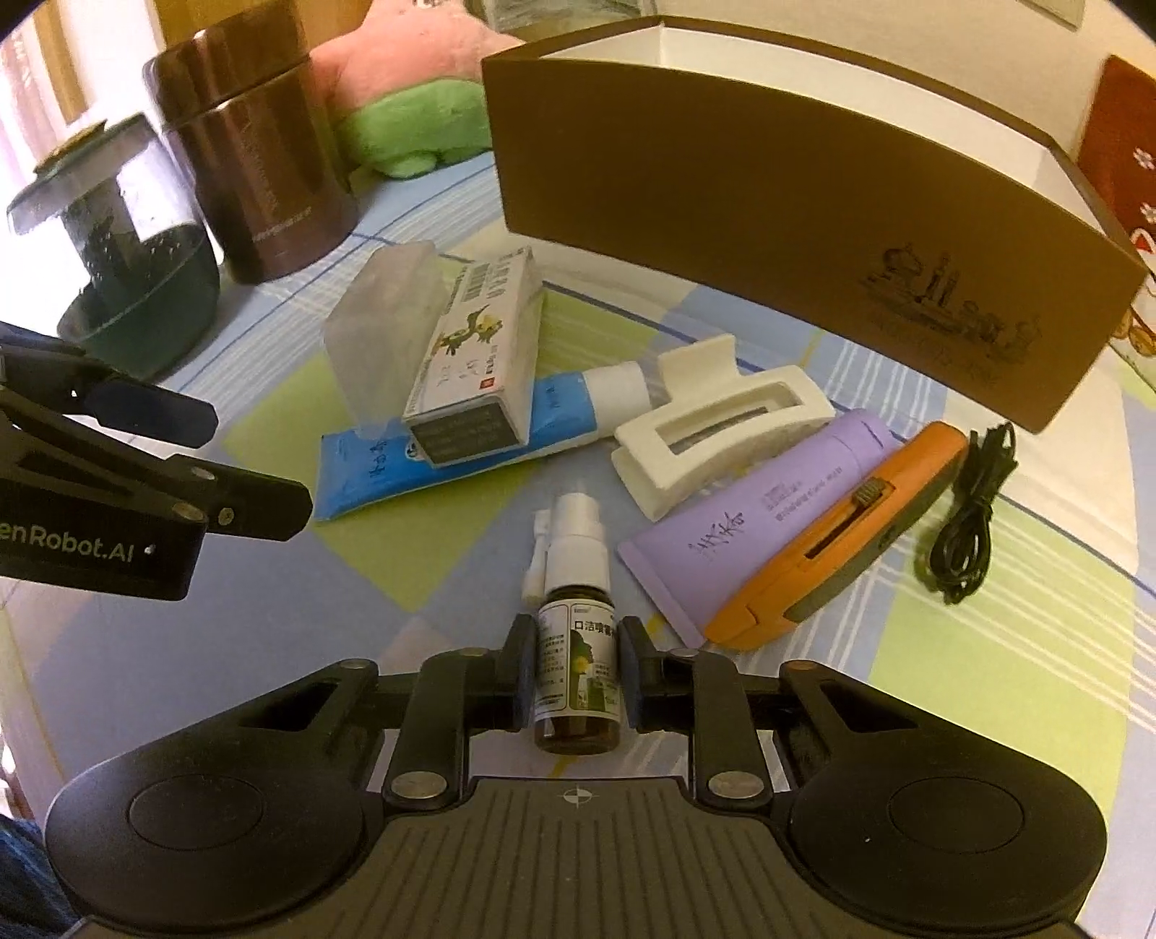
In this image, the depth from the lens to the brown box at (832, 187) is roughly 184 millimetres.
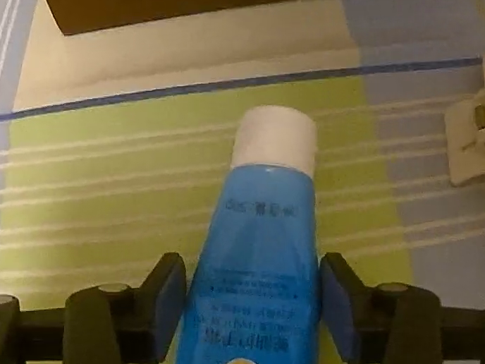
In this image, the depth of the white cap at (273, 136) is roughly 158 millimetres.
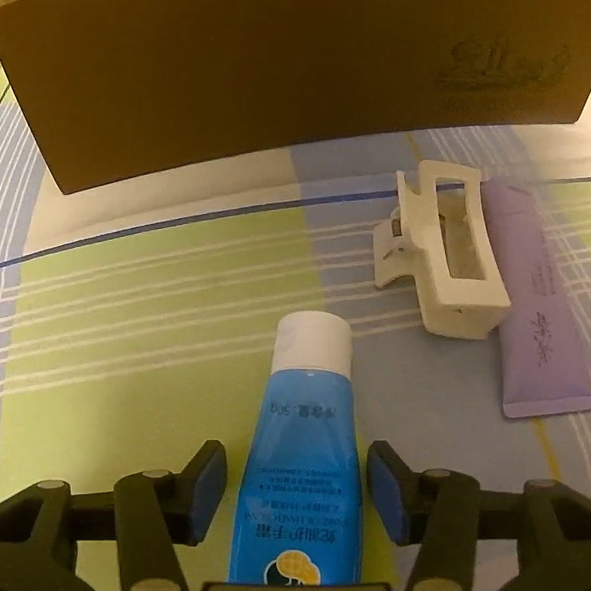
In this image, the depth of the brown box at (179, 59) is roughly 184 millimetres.
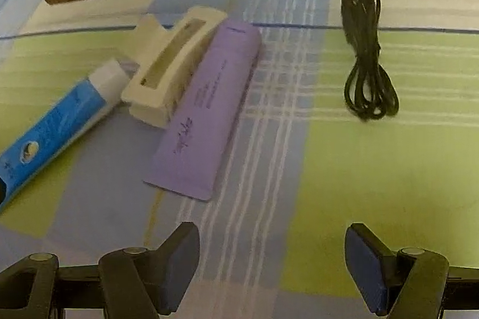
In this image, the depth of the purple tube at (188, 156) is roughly 230 millimetres.
